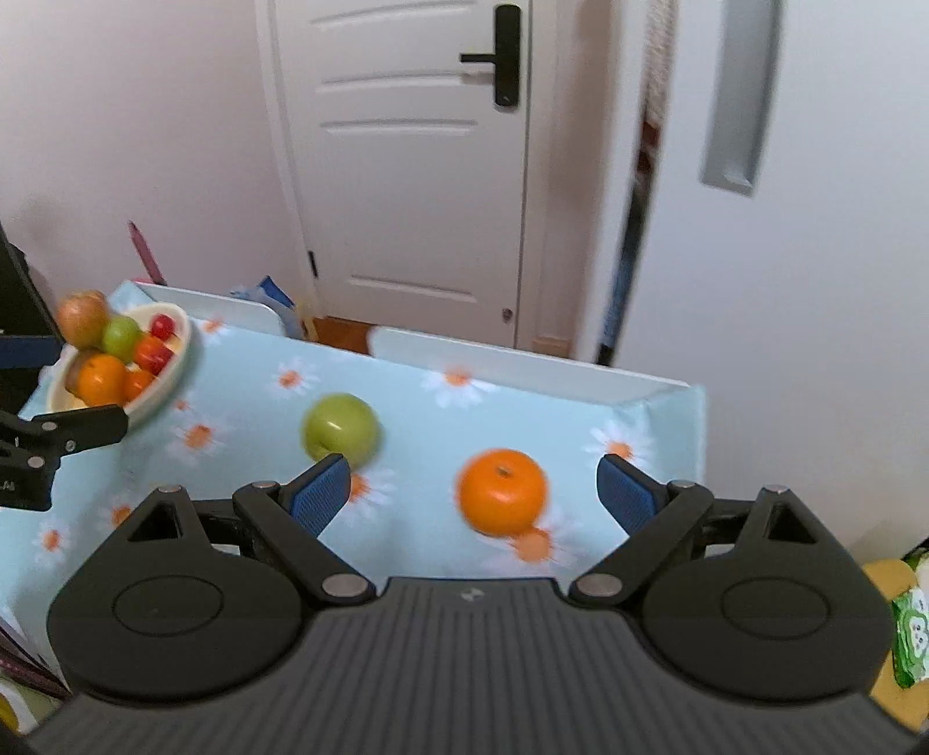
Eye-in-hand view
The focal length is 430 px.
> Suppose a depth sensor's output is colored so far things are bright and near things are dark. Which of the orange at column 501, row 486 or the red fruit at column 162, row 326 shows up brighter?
the red fruit
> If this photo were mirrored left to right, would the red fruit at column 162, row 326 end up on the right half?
yes
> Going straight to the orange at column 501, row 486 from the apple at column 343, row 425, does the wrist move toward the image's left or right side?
right
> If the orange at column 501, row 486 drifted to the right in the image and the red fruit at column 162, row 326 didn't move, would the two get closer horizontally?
no
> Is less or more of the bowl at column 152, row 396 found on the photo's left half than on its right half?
more
